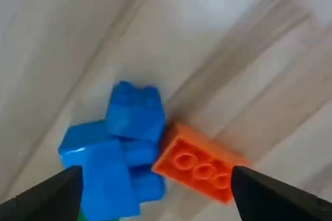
gripper advance to level with the orange block near <200, 168> = 2.1 inches
lateral correction for the orange block near <200, 168> = Right
